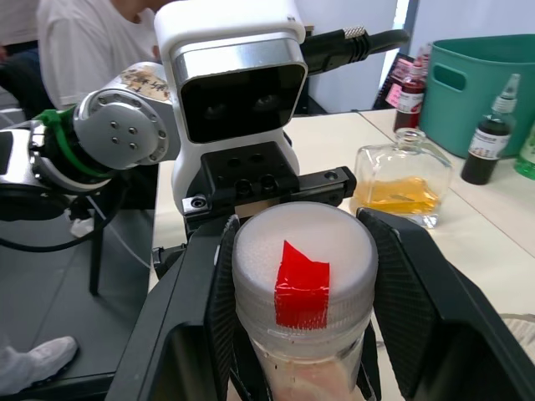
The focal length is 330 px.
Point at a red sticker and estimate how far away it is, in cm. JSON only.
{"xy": [300, 294], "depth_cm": 6.9}
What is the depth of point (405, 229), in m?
0.075
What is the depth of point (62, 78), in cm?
80.1
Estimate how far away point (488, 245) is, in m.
0.367
